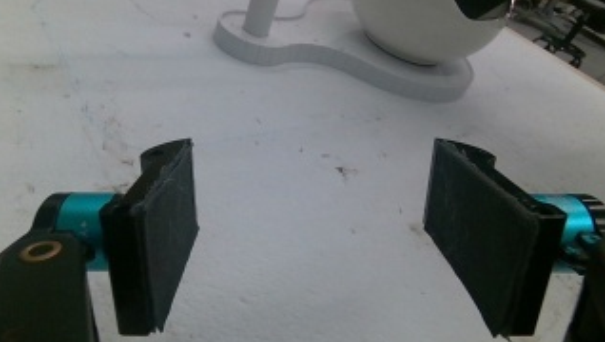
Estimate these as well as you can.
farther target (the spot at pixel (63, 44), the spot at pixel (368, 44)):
the spot at pixel (368, 44)
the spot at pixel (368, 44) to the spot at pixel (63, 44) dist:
23.5 cm
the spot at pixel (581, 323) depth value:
7.2 cm
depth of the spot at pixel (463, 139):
31.8 cm
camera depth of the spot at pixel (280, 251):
18.2 cm
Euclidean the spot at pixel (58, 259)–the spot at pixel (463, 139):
30.3 cm
